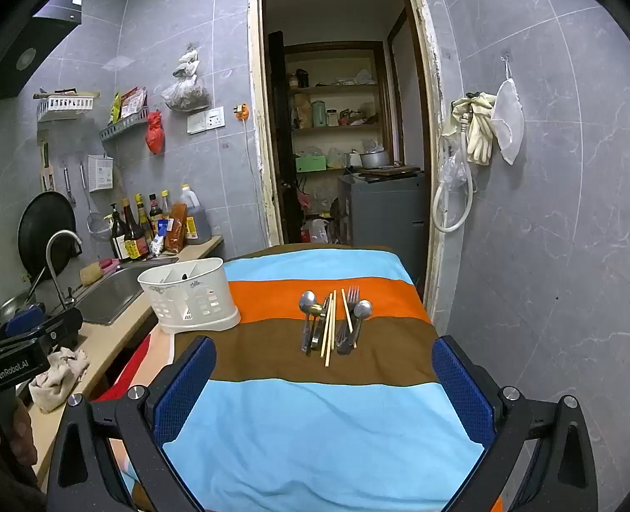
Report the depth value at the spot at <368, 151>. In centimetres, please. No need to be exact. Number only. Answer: 204
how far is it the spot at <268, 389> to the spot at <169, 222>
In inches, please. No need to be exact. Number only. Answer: 34
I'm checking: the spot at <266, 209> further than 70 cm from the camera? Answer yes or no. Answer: yes
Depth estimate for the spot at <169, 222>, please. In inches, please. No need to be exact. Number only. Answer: 36
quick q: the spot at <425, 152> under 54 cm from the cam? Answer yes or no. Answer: no
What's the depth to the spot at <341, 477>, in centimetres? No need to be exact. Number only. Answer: 19
